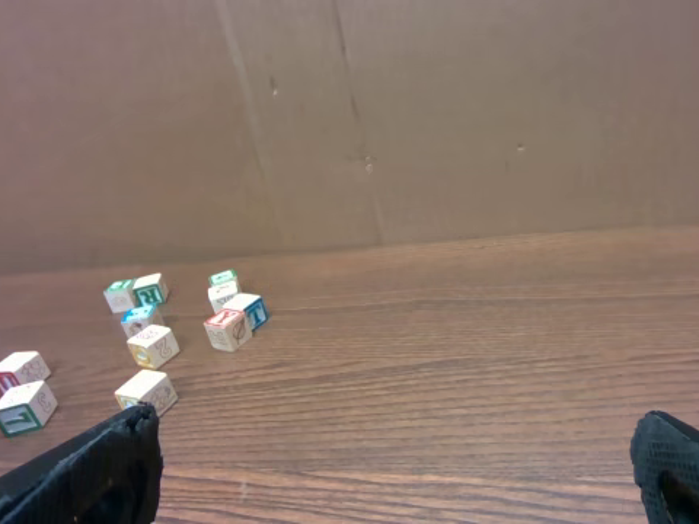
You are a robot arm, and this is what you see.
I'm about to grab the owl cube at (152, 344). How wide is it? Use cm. roughly 4.2 centimeters
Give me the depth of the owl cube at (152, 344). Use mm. Approximately 454 millimeters.
